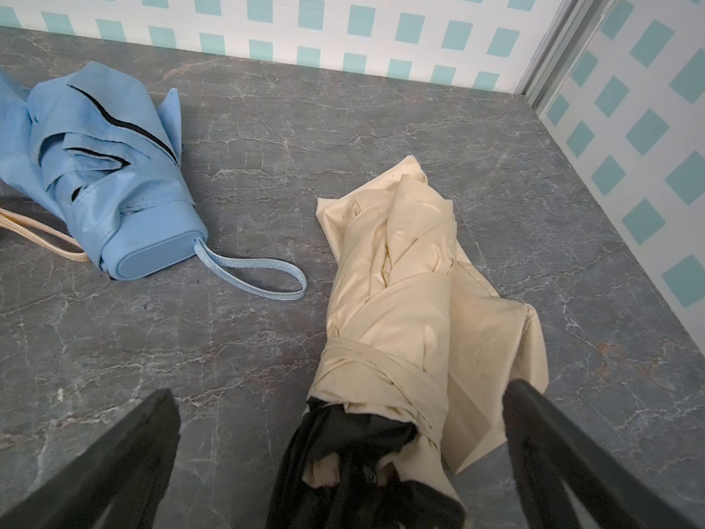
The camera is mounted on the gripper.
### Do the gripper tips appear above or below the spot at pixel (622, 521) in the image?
Above.

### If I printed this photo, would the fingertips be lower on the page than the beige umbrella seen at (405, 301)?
Yes.

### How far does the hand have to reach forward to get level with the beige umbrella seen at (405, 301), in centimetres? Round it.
6cm.

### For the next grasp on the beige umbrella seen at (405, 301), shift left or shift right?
Right.

